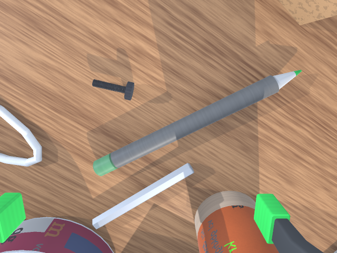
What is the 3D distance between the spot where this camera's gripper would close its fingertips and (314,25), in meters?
0.12

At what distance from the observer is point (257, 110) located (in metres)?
0.13

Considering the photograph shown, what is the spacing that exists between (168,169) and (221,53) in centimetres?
7.3

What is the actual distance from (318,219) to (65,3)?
0.20m

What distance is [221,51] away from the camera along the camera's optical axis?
0.12 metres

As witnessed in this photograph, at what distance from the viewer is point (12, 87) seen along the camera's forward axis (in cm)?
12.4

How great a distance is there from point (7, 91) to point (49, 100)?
2.3 centimetres

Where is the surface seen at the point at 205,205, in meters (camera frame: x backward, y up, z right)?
(-0.139, -0.048, 0.023)

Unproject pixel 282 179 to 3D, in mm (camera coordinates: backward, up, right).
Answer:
(-140, -33, 70)

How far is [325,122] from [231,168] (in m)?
0.06

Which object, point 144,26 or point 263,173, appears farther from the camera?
point 263,173

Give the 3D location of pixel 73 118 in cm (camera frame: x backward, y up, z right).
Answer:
(-12.9, 0.5, -5.4)

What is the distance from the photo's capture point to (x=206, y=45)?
119 mm

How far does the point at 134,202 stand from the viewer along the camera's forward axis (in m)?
0.14

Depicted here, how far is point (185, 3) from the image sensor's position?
113 millimetres

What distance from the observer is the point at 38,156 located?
131 mm

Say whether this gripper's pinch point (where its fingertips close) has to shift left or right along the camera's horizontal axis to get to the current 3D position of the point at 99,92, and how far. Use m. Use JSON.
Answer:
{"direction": "left", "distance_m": 0.025}

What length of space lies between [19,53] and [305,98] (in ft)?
0.51

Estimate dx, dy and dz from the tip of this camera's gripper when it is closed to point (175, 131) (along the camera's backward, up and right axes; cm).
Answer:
(-2.0, 3.3, 1.7)

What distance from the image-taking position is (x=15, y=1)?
113mm

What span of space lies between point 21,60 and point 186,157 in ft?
0.34

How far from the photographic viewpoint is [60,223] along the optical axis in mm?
138
